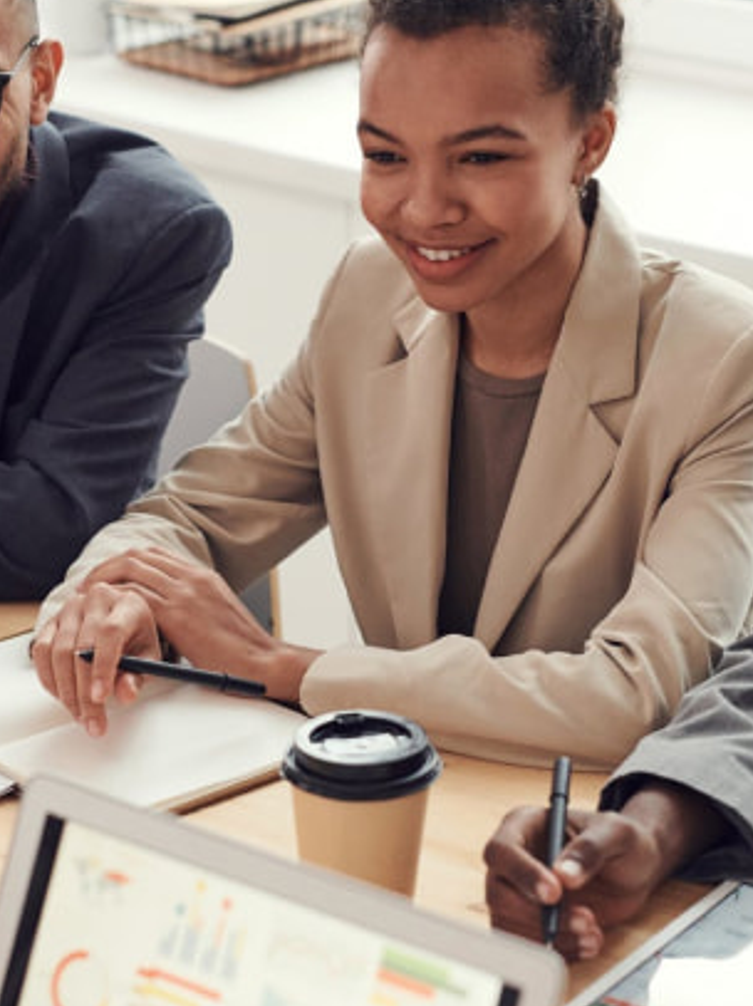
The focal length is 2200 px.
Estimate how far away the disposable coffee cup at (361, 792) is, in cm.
138.1
